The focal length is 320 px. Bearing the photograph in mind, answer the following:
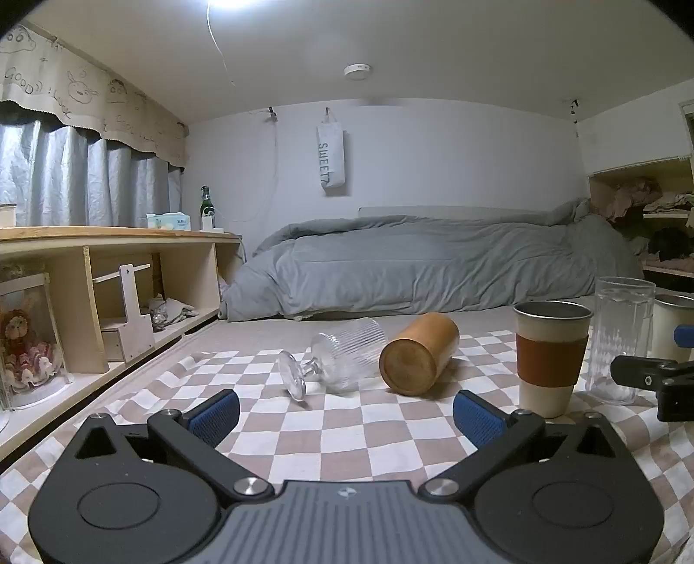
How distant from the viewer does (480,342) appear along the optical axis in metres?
0.497

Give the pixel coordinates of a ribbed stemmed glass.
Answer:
(334, 360)

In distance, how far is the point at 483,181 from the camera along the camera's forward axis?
1411mm

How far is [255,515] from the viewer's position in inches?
2.00

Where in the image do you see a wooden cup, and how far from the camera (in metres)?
[419,354], 0.336 metres

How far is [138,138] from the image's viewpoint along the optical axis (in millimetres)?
942

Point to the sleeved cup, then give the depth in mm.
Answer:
(551, 356), 242 mm

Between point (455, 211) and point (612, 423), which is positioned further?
point (455, 211)

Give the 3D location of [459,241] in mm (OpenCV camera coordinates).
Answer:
(462, -301, 1245)

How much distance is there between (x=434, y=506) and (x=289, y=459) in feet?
0.736

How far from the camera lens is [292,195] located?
1422mm

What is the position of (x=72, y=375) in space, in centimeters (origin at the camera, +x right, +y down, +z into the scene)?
(-55.8, 12.2, 47.7)

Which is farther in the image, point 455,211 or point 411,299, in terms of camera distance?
point 455,211

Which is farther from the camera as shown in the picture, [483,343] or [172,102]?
[172,102]

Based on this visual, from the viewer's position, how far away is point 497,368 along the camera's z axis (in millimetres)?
389

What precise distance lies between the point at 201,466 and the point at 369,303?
40.56 inches

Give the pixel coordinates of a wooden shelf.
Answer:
[109, 269]

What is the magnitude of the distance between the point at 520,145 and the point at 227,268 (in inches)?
64.24

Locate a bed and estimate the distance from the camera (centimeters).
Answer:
[434, 265], 113.0 centimeters

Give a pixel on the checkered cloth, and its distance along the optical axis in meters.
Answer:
(347,434), 0.284 meters

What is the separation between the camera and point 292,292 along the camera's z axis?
1.075 meters

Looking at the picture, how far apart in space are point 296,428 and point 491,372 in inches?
9.92

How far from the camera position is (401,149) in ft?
4.525
